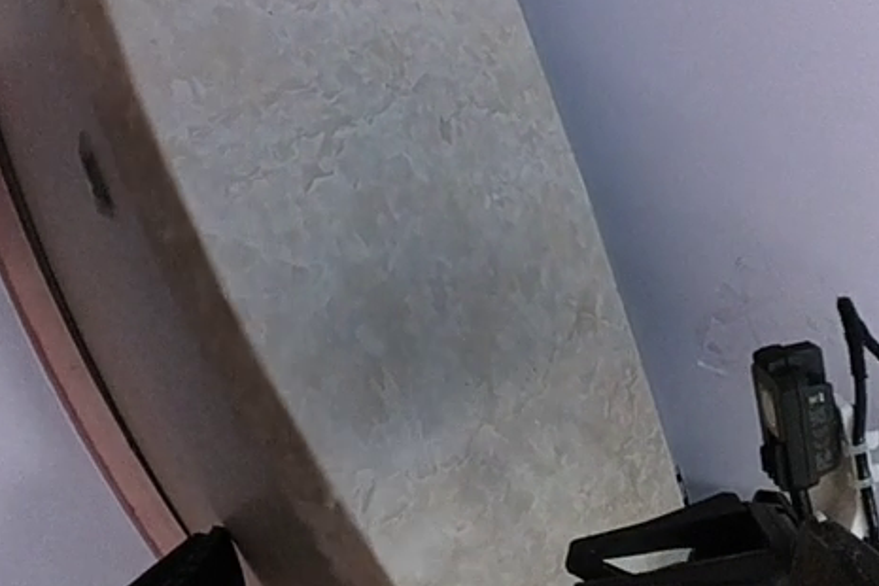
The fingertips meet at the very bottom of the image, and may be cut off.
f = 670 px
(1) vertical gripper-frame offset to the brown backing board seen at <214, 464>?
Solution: 2.0 cm up.
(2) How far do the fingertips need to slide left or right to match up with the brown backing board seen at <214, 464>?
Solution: 4.3 cm to the left.
